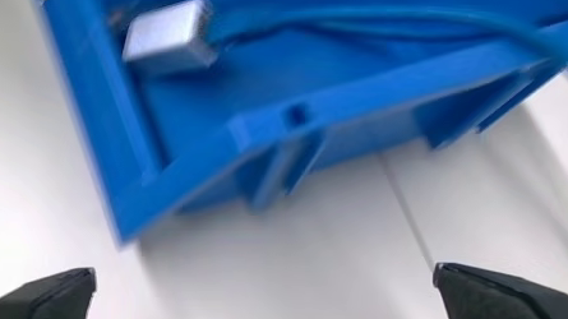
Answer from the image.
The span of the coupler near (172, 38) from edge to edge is 0.037 m.
